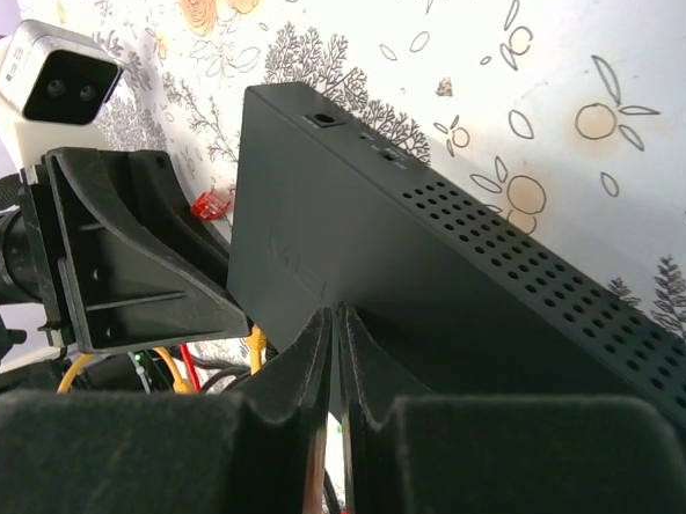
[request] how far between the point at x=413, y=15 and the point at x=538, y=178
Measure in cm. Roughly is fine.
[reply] 6 cm
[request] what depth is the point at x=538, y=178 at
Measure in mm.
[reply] 116 mm
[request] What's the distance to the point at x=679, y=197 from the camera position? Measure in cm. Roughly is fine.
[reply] 9 cm
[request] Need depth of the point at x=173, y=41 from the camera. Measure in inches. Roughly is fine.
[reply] 9 in
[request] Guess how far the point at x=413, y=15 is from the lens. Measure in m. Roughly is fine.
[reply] 0.13 m
